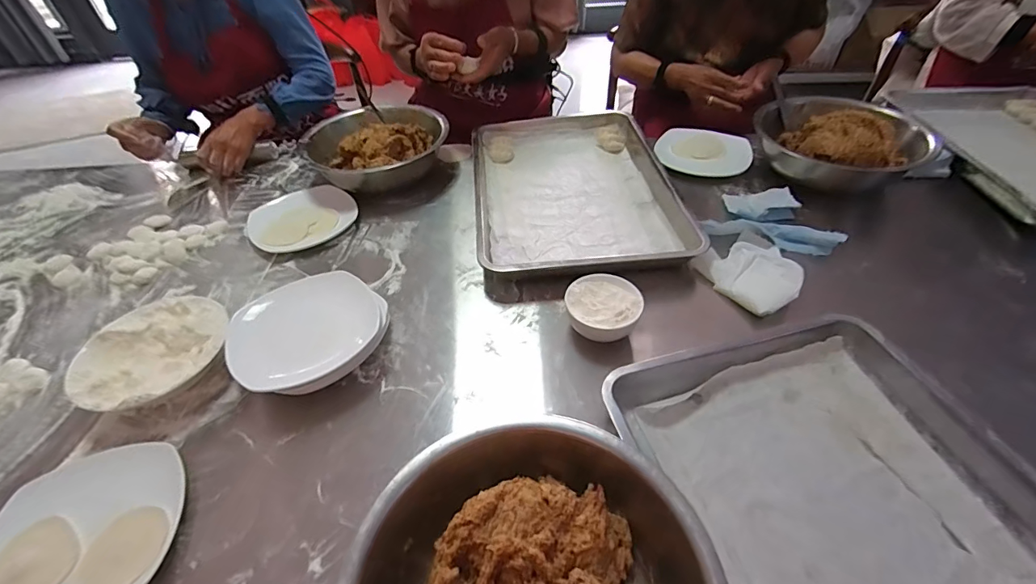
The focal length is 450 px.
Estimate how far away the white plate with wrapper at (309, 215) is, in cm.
80.0
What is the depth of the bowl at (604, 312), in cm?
59.4
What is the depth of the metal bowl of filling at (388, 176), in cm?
88.2
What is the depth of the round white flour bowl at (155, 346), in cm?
56.7
